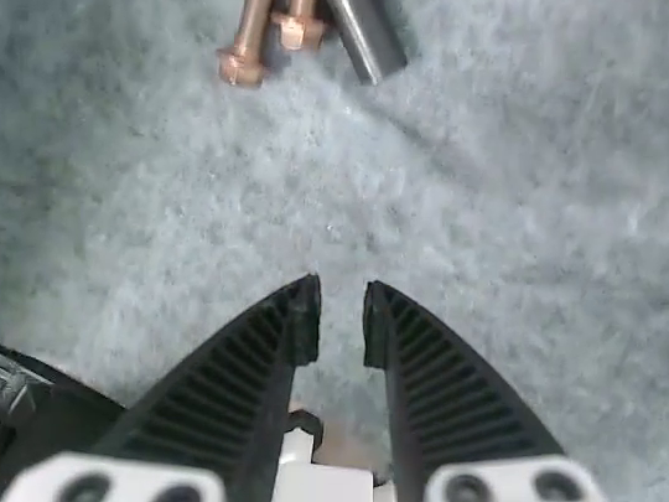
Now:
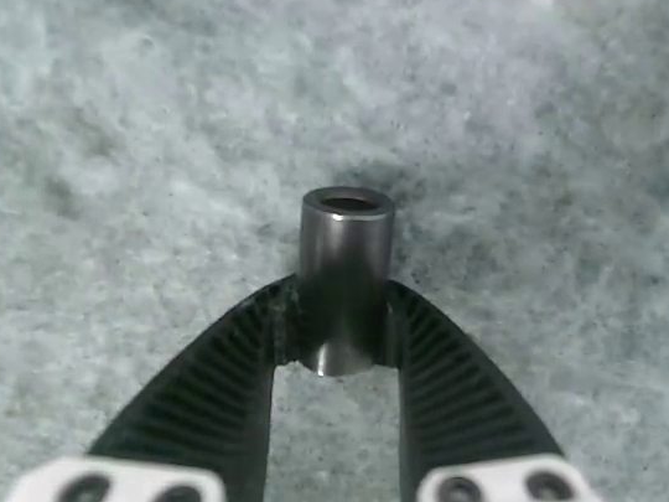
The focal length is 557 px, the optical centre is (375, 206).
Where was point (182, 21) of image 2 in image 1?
[470, 185]
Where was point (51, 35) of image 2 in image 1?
[403, 176]
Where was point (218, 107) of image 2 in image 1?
[472, 227]
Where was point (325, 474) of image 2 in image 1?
hidden
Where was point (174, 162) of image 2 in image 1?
[439, 247]
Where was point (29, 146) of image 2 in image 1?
[371, 223]
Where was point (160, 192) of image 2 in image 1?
[427, 259]
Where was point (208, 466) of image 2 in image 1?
on the gripper
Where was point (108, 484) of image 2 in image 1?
on the gripper
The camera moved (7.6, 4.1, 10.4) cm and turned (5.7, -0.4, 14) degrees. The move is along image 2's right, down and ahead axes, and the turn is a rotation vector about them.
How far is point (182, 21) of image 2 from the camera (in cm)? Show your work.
Match in image 1: (470, 185)
Lens distortion: small
Corrected for the turn = (470, 185) rotated by (-5.7, 0.4, -14) degrees = (473, 217)
Disparity in x = 473 - 182 = 291 px
Pixels from centre = 473 - 375 = 98 px
Depth = (focal length * move right - pixels from centre * move ahead) / disparity = (557 * 7.6 - 98 * 10.4) / 291 = (4233.2 - 1019.2) / 291 = 3214 / 291 = 11.0 cm
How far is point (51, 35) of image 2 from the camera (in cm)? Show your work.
Match in image 1: (403, 176)
Lens distortion: small
Corrected for the turn = (403, 176) rotated by (-5.7, 0.4, -14) degrees = (405, 225)
Disparity in x = 405 - 51 = 354 px
Pixels from centre = 405 - 375 = 30 px
Depth = (focal length * move right - pixels from centre * move ahead) / disparity = (557 * 7.6 - 30 * 10.4) / 354 = (4233.2 - 312) / 354 = 3921.2 / 354 = 11.1 cm
